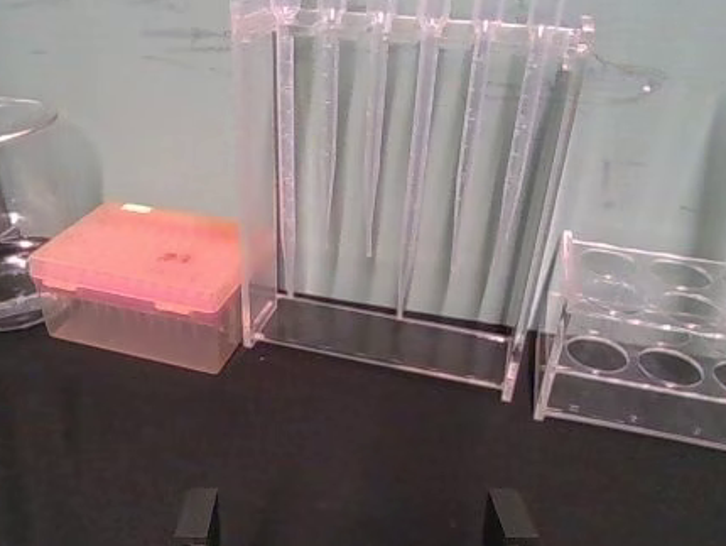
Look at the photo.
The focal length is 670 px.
depth to the surface at (x=718, y=78) = 325 millimetres
true distance the surface at (x=267, y=46) to the surface at (x=720, y=114) = 229 millimetres
viewer distance to the surface at (x=615, y=215) = 370 millimetres
camera proximity the surface at (x=108, y=220) vs the surface at (x=509, y=76) = the surface at (x=509, y=76)
true distance the surface at (x=108, y=220) to the surface at (x=509, y=76) = 244 millimetres
depth of the surface at (x=267, y=46) = 356 millimetres
